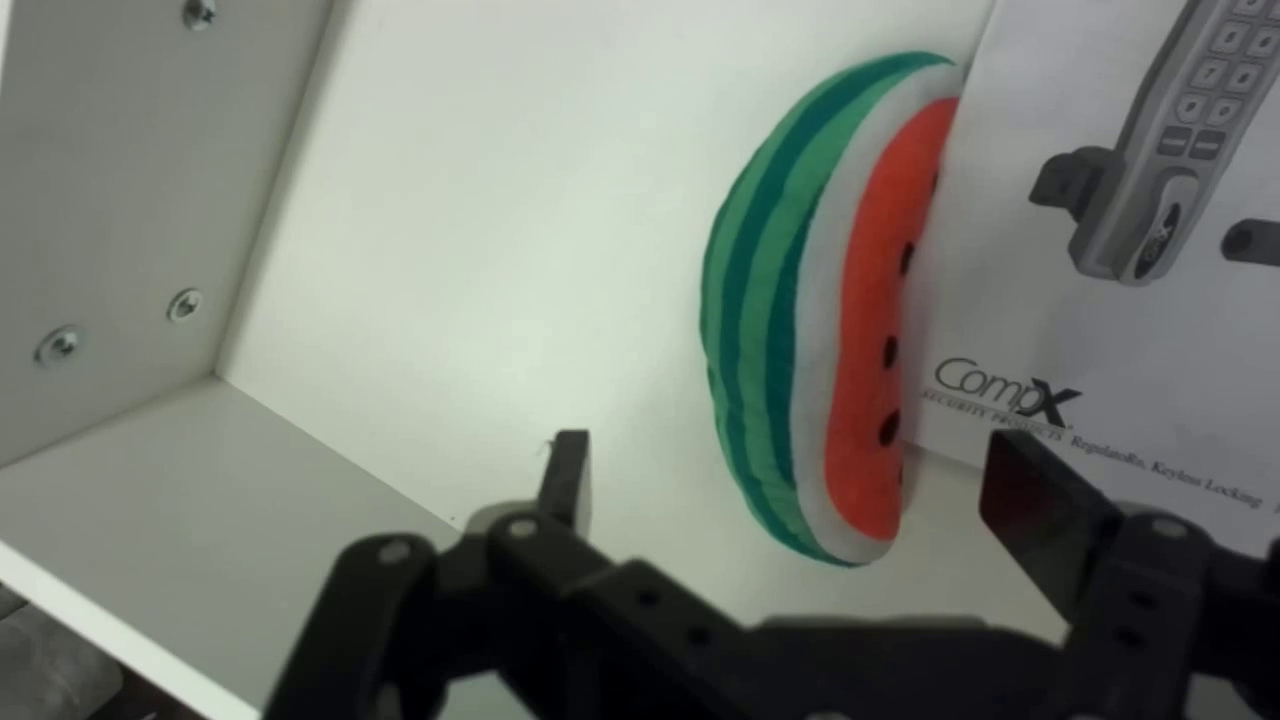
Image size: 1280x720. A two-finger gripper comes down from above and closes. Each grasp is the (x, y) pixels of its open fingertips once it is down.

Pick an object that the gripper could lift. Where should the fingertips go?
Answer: [[668, 326], [945, 351]]

